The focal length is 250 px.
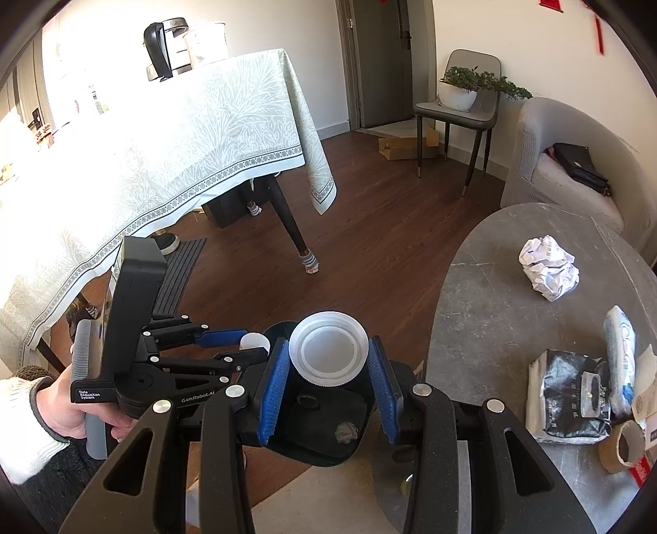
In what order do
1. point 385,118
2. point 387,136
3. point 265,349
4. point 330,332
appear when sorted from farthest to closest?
1. point 385,118
2. point 387,136
3. point 265,349
4. point 330,332

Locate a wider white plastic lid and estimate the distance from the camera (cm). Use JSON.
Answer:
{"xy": [327, 354], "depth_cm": 12.6}

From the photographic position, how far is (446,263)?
869 mm

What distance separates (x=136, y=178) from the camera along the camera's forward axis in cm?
34.8

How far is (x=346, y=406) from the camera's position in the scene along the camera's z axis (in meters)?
0.577

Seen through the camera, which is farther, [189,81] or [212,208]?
[212,208]

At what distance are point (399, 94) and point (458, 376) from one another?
9.242 feet

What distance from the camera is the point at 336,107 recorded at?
1.864 m

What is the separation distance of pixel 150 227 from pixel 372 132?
212.1 centimetres

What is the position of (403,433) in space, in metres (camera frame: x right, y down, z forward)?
(0.023, 0.049, 0.065)

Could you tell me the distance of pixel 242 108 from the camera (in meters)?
0.404

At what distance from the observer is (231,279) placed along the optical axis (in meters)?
0.940

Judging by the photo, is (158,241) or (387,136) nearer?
(158,241)

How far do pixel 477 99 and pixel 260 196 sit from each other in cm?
134.5

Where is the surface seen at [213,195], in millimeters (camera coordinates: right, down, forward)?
(-242, -173, 475)

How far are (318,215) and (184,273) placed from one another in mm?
672

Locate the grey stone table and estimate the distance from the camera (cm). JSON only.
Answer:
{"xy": [493, 296], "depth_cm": 15.8}

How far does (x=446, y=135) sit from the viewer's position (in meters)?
1.328

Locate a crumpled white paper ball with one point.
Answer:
(548, 273)

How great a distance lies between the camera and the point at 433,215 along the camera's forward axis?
107.2 cm
